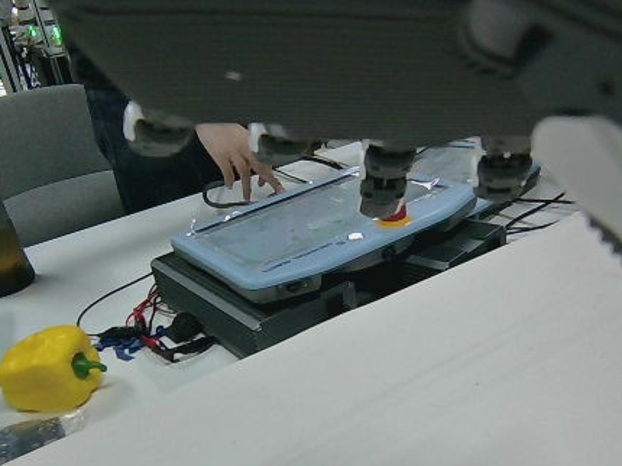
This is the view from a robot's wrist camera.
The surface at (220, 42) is 25.3cm above the table.
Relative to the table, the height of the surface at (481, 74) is 24.2cm.
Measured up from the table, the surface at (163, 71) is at 25.1cm.
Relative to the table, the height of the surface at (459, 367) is 0.0cm.
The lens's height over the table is 25.9cm.
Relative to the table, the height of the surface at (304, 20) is 25.3cm.
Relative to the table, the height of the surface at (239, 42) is 25.2cm.
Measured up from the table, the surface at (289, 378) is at 0.0cm.
